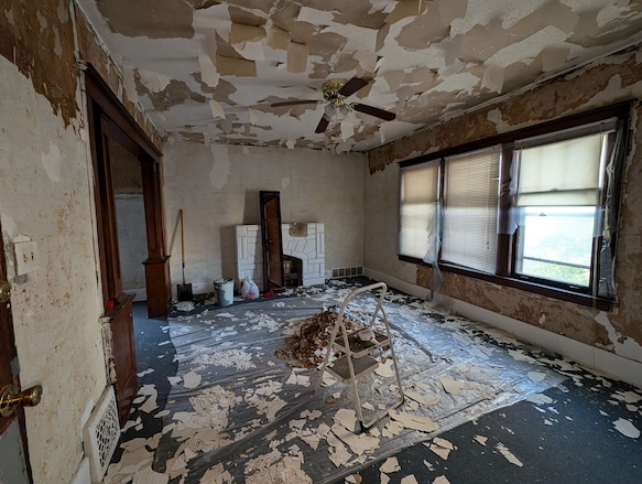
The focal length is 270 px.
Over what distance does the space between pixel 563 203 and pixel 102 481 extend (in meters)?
3.85

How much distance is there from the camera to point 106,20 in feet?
4.96

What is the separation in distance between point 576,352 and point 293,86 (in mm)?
3465

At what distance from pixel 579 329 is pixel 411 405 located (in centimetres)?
174

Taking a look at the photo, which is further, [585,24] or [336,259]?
[336,259]

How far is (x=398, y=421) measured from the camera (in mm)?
1823

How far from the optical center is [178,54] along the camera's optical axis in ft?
6.16

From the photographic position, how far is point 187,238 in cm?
425

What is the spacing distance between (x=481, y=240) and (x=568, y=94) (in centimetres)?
154

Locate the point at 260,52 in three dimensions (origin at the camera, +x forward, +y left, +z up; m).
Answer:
(1.84, 0.44, 1.35)

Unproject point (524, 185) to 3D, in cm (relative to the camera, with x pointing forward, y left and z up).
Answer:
(280, -204, 57)

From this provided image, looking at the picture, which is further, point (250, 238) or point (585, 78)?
point (250, 238)

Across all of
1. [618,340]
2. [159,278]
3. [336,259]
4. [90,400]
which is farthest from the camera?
[336,259]

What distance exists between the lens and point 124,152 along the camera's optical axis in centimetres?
381

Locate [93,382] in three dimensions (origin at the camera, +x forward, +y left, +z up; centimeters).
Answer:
(144, 127, -77)

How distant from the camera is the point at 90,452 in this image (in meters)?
1.32

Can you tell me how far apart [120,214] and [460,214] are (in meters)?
4.82

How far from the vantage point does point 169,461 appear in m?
1.50

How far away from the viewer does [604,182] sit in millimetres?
2267

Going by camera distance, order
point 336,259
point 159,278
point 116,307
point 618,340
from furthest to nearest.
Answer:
point 336,259 → point 159,278 → point 618,340 → point 116,307

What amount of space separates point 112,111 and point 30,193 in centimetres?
124

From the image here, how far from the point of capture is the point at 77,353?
4.27 ft

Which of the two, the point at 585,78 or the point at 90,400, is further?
the point at 585,78
